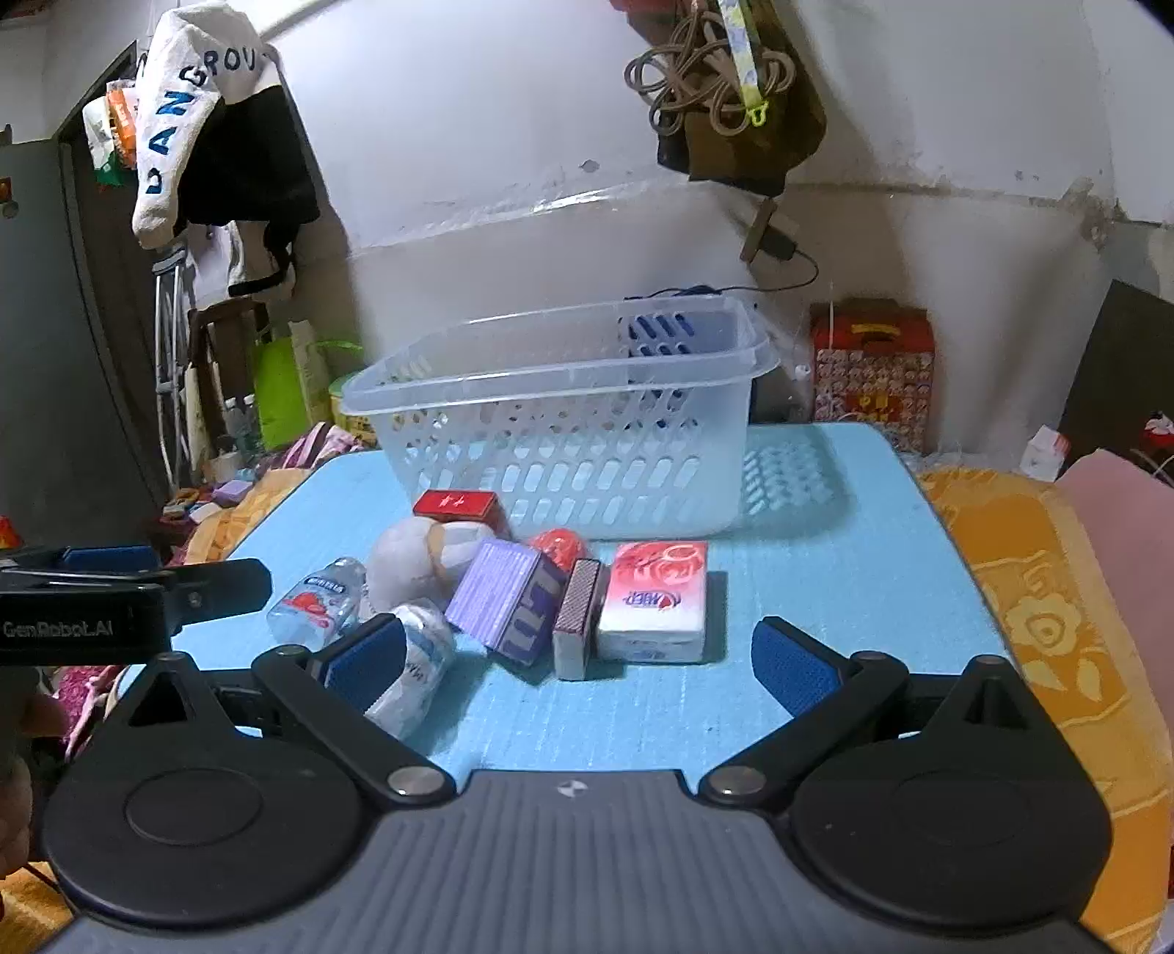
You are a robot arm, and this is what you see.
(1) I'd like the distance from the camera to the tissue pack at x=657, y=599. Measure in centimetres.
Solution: 26.7
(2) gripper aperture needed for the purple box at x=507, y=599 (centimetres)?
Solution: 5.1
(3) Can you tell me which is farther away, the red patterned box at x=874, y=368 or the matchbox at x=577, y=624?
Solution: red patterned box
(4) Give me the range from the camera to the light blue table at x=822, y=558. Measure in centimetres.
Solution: 31.3
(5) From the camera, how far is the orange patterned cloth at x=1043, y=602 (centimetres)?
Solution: 47.4
